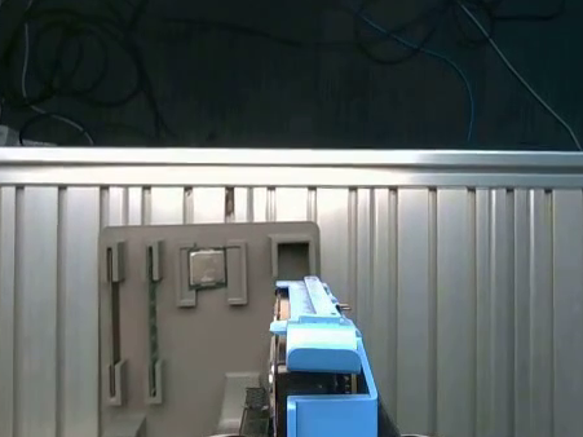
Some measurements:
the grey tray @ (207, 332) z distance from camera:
18.9 inches
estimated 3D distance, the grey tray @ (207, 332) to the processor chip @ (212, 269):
2.4 inches
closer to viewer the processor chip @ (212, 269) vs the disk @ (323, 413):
The disk
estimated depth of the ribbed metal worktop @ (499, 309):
20.0 inches
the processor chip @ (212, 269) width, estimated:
1.3 inches
